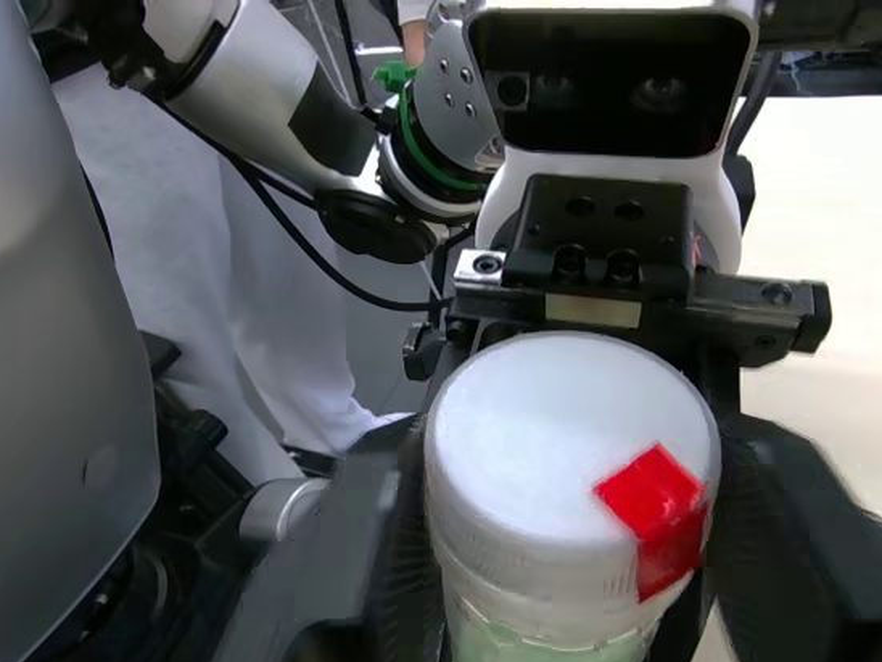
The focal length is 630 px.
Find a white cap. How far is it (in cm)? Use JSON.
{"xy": [568, 427], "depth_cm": 8.0}
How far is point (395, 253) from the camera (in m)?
0.34
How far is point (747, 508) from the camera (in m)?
0.07
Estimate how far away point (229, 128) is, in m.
0.29
